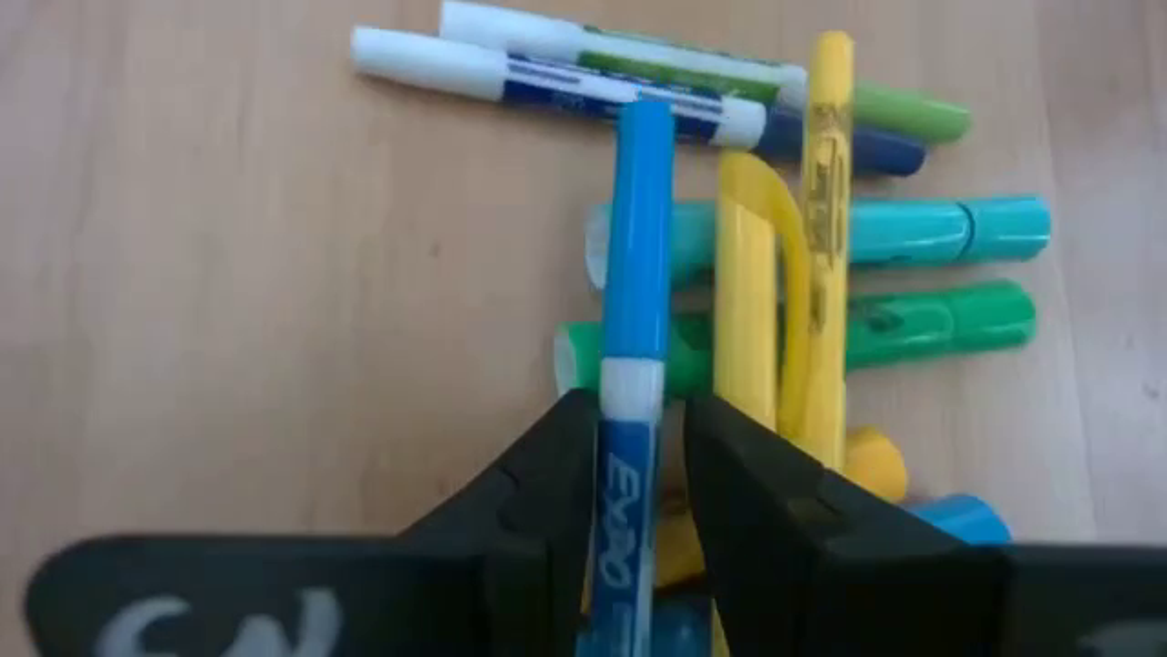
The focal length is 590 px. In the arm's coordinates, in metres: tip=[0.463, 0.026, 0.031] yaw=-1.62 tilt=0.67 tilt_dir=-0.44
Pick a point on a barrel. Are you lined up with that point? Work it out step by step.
Barrel: at (620, 479)
Going straight down, the gripper lands at: (638, 430)
Error right in the image ~ -0.007 m
Error up in the image ~ -0.009 m
Image right, in the arm's axes = (cos(yaw), sin(yaw)) = (cos(-1.62), sin(-1.62)) = (-0.049, -0.999)
Image up, in the arm's axes = (-sin(yaw), cos(yaw)) = (0.999, -0.049)
Move = error right * image right + error up * image up = -0.007 * (-0.049, -0.999) + (-0.009) * (0.999, -0.049) = (-0.009, 0.007) m
New position = tip + move = (0.463, 0.026) + (-0.009, 0.007) = (0.454, 0.033) m
Distance to move = sqrt((-0.009)**2 + 0.007**2) = 0.011 m
Lined up (within 0.02 m)? 0.011 < 0.02, so yes
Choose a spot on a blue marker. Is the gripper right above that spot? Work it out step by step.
Blue marker: at (639, 238)
Going straight down, the gripper lands at: (638, 430)
Error right in the image ~ -0.004 m
Error up in the image ~ 0.033 m
Image right, in the arm's axes = (cos(yaw), sin(yaw)) = (cos(-1.62), sin(-1.62)) = (-0.049, -0.999)
Image up, in the arm's axes = (-sin(yaw), cos(yaw)) = (0.999, -0.049)
Move = error right * image right + error up * image up = -0.004 * (-0.049, -0.999) + 0.033 * (0.999, -0.049) = (0.033, 0.002) m
New position = tip + move = (0.463, 0.026) + (0.033, 0.002) = (0.496, 0.028) m
Distance to move = sqrt(0.033**2 + 0.002**2) = 0.033 m
Lined up (within 0.02 m)? 0.033 >= 0.02, so no
